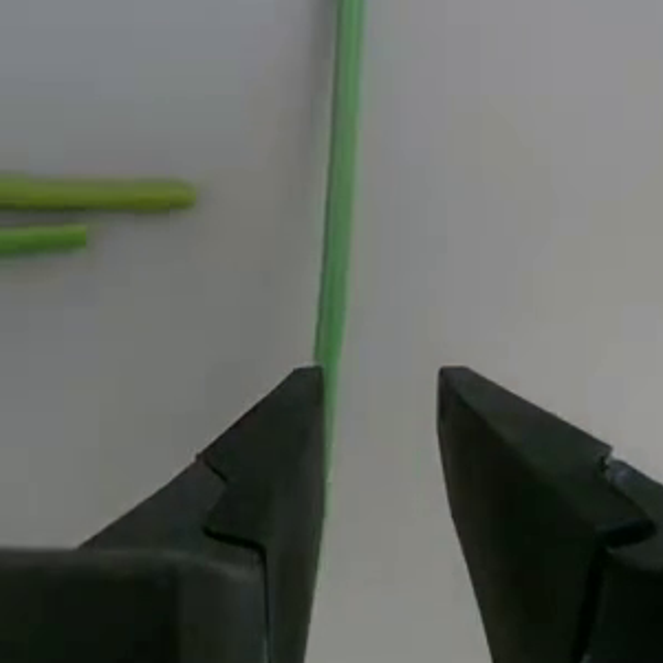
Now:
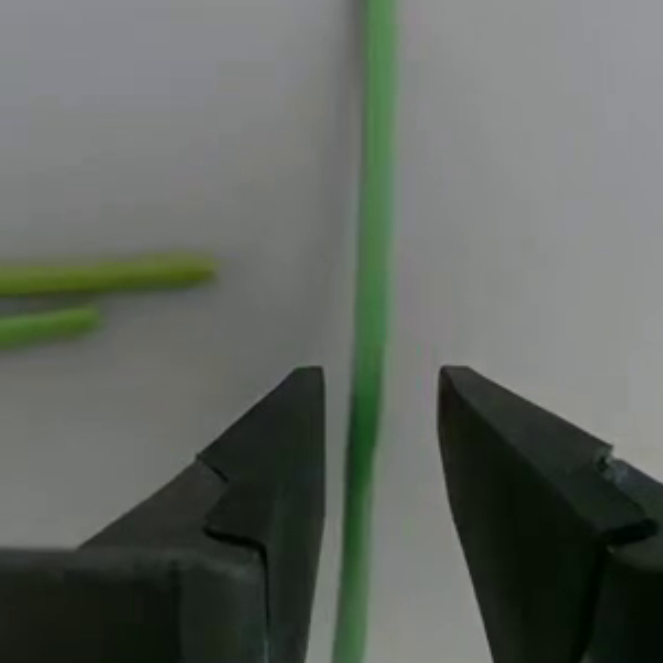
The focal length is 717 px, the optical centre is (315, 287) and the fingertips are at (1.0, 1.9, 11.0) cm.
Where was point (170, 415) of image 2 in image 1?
[147, 333]
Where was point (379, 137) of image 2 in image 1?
[347, 100]
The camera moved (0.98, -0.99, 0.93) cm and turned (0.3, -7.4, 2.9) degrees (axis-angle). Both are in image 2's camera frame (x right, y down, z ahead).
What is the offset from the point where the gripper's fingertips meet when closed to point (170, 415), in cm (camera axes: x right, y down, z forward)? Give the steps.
Same point in image 1: (147, 333)
Lens distortion: small
With the camera's turn undone = (147, 333) rotated by (-0.3, 7.4, -2.9) degrees = (245, 342)
Shift in x = 245 - 170 = 75 px
Pixels from centre = 245 - 315 = -70 px
Depth = (focal length * move right - pixels from centre * move ahead) / shift = (717 * 0.98 - (-70) * 0.93) / 75 = (702.66 - (-65.1)) / 75 = 767.76 / 75 = 10.2 cm
Right of the camera = (x - centre x) * depth / focal length = (170 - 315) * 10.2 / 717 = -2.1 cm
Down from the camera = (y - centre y) * depth / focal length = (415 - 287) * 10.2 / 717 = 1.8 cm
From the fingertips = (right, down, depth) - fingertips = (-2.1, 1.8, 10.2) - (1.0, 1.9, 11.0) = (-3.1, -0.1, -0.8) cm
Between the fingers? maybe
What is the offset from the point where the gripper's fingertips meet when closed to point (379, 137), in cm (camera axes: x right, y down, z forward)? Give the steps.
Same point in image 1: (347, 100)
Lens distortion: small
With the camera's turn undone = (347, 100) rotated by (-0.3, 7.4, -2.9) degrees = (431, 98)
Shift in x = 431 - 379 = 52 px
Pixels from centre = 431 - 315 = 116 px
Depth = (focal length * move right - pixels from centre * move ahead) / shift = (717 * 0.98 - 116 * 0.93) / 52 = (702.66 - 107.88) / 52 = 594.78 / 52 = 11.4 cm
Right of the camera = (x - centre x) * depth / focal length = (379 - 315) * 11.4 / 717 = 1.0 cm
Down from the camera = (y - centre y) * depth / focal length = (137 - 287) * 11.4 / 717 = -2.4 cm
From the fingertips = (right, down, depth) - fingertips = (1.0, -2.4, 11.4) - (1.0, 1.9, 11.0) = (0.0, -4.3, 0.4) cm
Between the fingers? no
